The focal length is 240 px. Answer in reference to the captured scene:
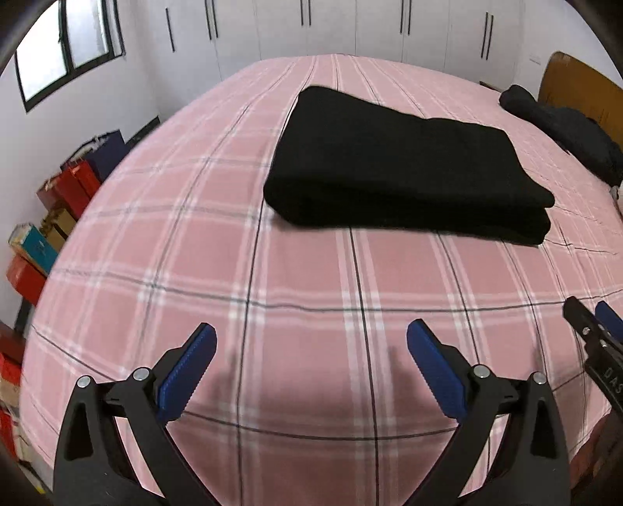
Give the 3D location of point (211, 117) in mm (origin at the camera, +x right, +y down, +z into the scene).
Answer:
(-192, -268, 386)

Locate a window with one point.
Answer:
[62, 46]

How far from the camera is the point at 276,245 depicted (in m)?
0.192

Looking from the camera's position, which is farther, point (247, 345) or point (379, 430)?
point (247, 345)

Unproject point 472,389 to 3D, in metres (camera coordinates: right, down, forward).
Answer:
(0.056, 0.046, 0.060)

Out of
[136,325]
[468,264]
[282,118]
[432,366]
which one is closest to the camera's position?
[432,366]

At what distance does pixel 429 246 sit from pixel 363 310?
8.6 cm

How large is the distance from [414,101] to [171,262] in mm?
574

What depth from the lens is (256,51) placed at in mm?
1404

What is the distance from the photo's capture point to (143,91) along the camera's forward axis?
1.470 meters

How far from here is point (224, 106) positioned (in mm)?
422

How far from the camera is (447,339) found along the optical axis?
142 mm

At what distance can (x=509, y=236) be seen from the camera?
0.193 m

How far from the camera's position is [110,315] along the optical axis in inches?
5.73

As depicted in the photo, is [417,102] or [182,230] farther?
[417,102]

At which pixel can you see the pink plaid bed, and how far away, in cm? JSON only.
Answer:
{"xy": [311, 280], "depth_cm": 17.3}

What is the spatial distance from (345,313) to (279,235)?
84 mm

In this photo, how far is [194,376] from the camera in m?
0.086

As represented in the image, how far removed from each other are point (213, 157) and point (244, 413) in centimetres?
28.3
